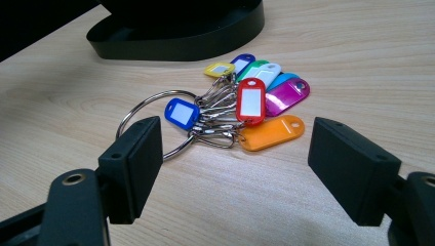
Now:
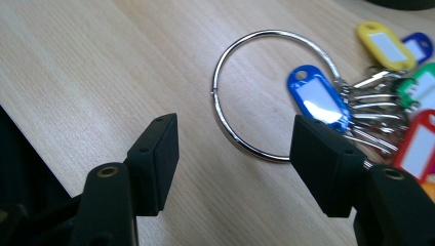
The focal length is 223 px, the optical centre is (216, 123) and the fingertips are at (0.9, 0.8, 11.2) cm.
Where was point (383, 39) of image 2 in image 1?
[217, 67]
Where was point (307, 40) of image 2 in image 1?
[171, 91]
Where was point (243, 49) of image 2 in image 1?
[136, 115]
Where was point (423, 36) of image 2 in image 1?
[245, 55]
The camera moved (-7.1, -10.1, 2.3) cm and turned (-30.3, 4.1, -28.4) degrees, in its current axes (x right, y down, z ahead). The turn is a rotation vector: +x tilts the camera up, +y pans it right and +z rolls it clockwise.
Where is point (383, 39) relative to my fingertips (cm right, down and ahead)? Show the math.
Match in image 1: (217, 67)
Lens distortion: small
With the camera's turn undone = (217, 67) rotated by (30.3, -4.1, 28.4) degrees = (270, -82)
Parallax in y = -82 − 39 = -121 px
Pixels from centre = -82 − 123 = -205 px
Depth = (focal length × move down − pixels from centre × move ahead) / parallax = (223 × (-10.1) − (-205) × 2.3) / (-121) = (-2252.3 − (-471.5)) / (-121) = -1780.8 / (-121) = 14.7 cm
Right of the camera = (x − centre x) × depth / focal length = (383 − 216) × 14.7 / 223 = 11.0 cm
Down from the camera = (y − centre y) × depth / focal length = (39 − 123) × 14.7 / 223 = -5.5 cm
Offset = (right, down, depth) − fingertips = (11.0, -5.5, 14.7) − (0.9, 0.8, 11.2) = (10.1, -6.3, 3.5) cm
If I closed now, would that point be between the fingertips? no
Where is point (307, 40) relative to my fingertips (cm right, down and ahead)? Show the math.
Match in image 1: (171, 91)
Lens distortion: small
With the camera's turn undone = (171, 91) rotated by (30.3, -4.1, 28.4) degrees = (201, -82)
Parallax in y = -82 − 40 = -122 px
Pixels from centre = -82 − 123 = -205 px
Depth = (focal length × move down − pixels from centre × move ahead) / parallax = (223 × (-10.1) − (-205) × 2.3) / (-122) = (-2252.3 − (-471.5)) / (-122) = -1780.8 / (-122) = 14.6 cm
Right of the camera = (x − centre x) × depth / focal length = (307 − 216) × 14.6 / 223 = 6.0 cm
Down from the camera = (y − centre y) × depth / focal length = (40 − 123) × 14.6 / 223 = -5.4 cm
Offset = (right, down, depth) − fingertips = (6.0, -5.4, 14.6) − (0.9, 0.8, 11.2) = (5.1, -6.2, 3.4) cm
If I closed now, would that point be between the fingertips? no
